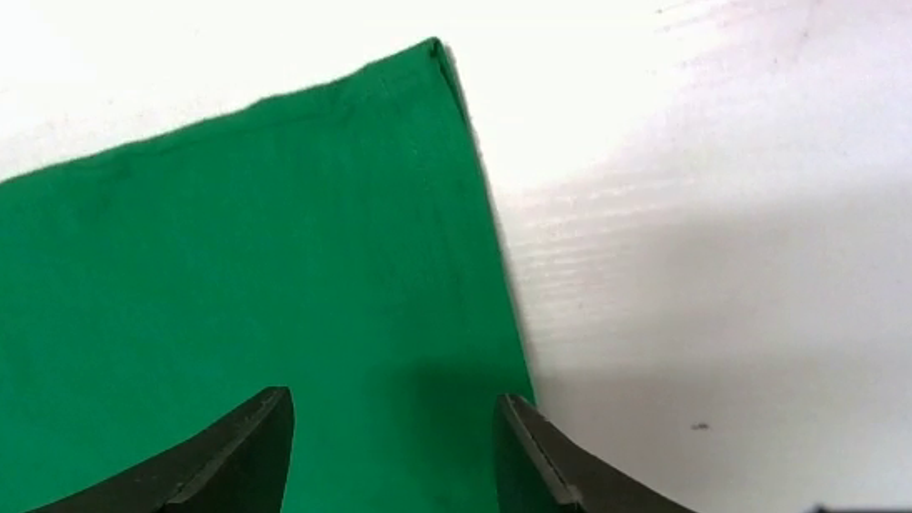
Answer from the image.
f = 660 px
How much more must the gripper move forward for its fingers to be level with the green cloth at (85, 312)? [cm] 7.1 cm
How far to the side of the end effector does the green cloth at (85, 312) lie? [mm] 112 mm left
